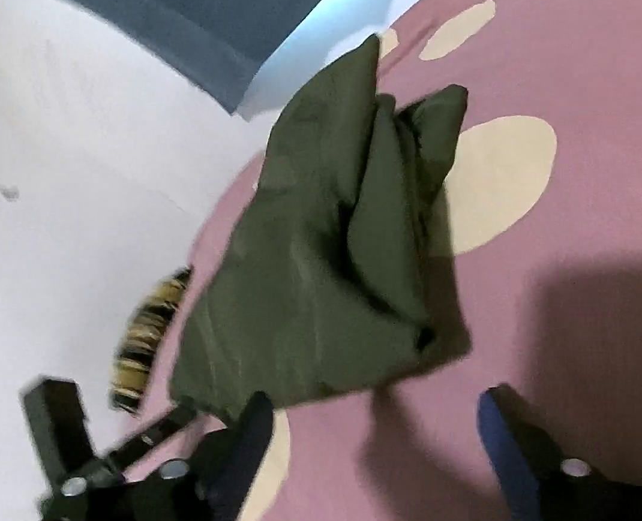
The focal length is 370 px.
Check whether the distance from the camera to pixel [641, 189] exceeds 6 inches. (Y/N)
N.
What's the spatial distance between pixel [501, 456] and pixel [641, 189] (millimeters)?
102 millimeters.
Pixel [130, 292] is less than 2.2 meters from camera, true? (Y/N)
Y.
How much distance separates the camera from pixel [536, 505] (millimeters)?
55 millimeters.
